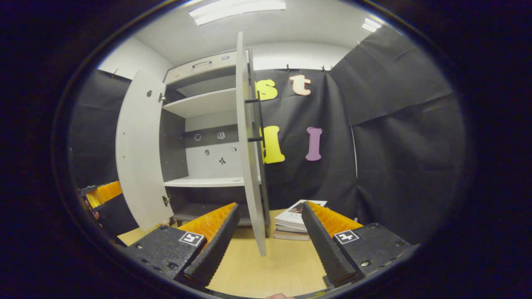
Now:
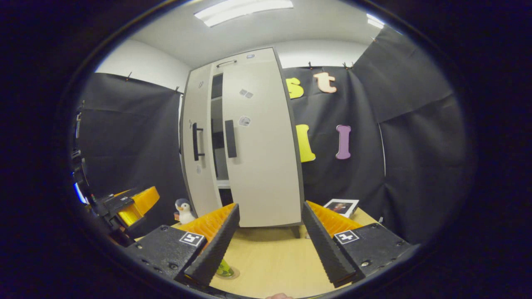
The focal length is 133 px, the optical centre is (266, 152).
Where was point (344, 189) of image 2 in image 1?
[314, 190]
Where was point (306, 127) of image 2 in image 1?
[276, 128]
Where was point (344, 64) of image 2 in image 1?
[322, 68]
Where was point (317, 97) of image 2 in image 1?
[290, 99]
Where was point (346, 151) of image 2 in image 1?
[316, 153]
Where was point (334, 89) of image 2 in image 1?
[308, 91]
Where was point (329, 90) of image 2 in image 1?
[303, 92]
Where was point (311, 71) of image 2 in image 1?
[287, 73]
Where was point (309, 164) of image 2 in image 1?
[277, 165]
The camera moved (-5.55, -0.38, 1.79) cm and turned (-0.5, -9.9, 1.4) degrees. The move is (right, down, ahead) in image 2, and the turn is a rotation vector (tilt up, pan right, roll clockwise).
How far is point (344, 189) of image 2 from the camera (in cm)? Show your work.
In image 1: (314, 190)
Lens distortion: too large to triangulate
Depth by eye ~ 89.5 cm
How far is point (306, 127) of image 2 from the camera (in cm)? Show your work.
In image 1: (276, 128)
Lens distortion: small
Corrected for the turn = (276, 128) rotated by (0.5, 9.9, -1.4) degrees = (299, 126)
Parallax in x = 299 - 306 = -7 px, too small to triangulate
Depth by eye ~ 92.5 cm
